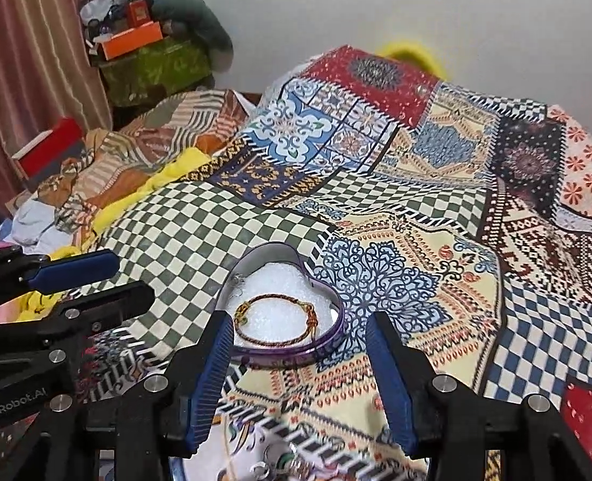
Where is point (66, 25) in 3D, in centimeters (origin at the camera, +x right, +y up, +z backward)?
(-118.2, 110.9, -112.8)

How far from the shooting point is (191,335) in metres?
0.26

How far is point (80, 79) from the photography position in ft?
4.30

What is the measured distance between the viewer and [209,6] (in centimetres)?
133.3

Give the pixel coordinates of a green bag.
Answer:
(150, 60)

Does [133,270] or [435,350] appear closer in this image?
[435,350]

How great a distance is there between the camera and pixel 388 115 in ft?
1.76

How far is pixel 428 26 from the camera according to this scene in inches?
39.58

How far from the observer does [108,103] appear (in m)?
1.48

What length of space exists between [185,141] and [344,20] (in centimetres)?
84.7

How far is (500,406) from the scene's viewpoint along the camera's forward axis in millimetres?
67

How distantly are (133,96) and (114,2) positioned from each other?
529 mm

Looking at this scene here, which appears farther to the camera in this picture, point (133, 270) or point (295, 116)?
point (295, 116)

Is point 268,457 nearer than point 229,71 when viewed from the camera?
Yes

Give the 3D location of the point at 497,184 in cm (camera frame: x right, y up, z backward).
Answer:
(27.4, 7.6, -38.7)

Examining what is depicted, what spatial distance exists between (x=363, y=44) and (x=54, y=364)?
1447mm

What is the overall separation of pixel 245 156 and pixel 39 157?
951 millimetres

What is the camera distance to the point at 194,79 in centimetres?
149.4
